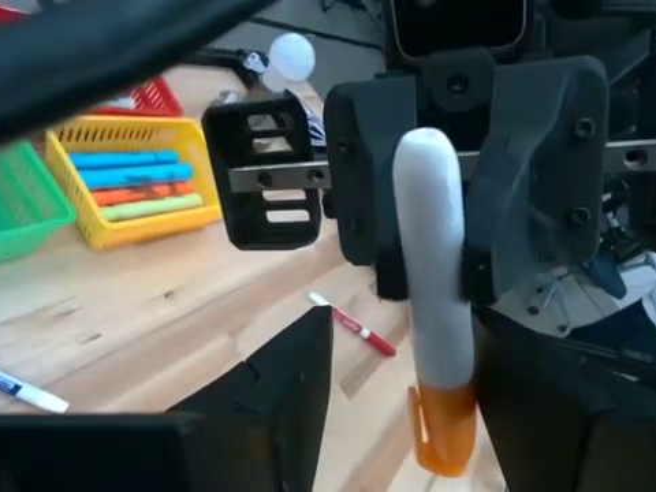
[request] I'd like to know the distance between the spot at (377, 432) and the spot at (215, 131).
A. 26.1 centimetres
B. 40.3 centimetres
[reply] B. 40.3 centimetres
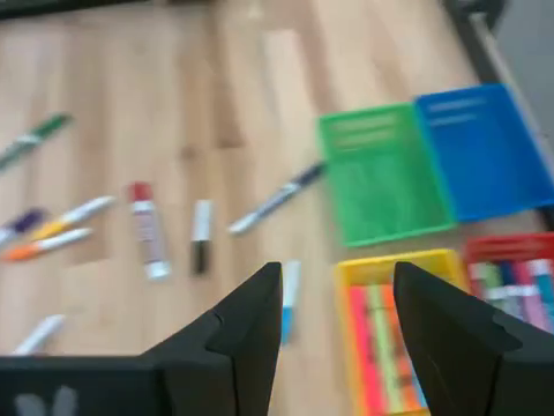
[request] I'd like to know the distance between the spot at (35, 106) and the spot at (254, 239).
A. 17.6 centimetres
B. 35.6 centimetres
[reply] B. 35.6 centimetres
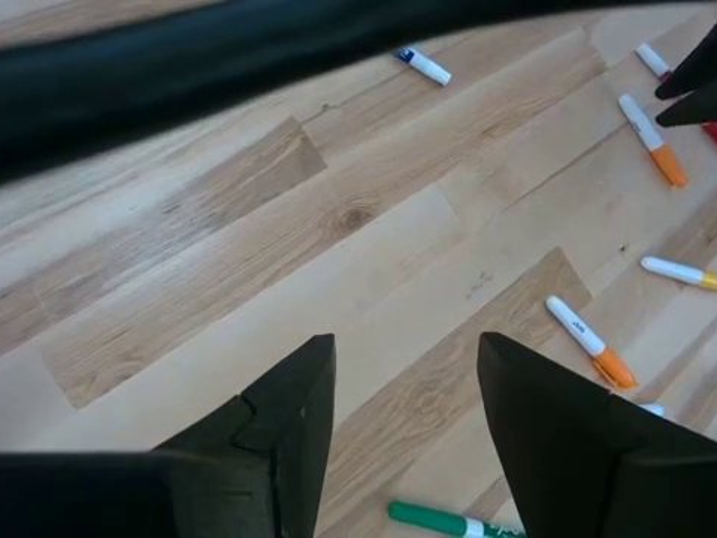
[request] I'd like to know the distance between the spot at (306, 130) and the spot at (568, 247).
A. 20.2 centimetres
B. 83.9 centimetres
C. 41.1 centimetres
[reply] A. 20.2 centimetres
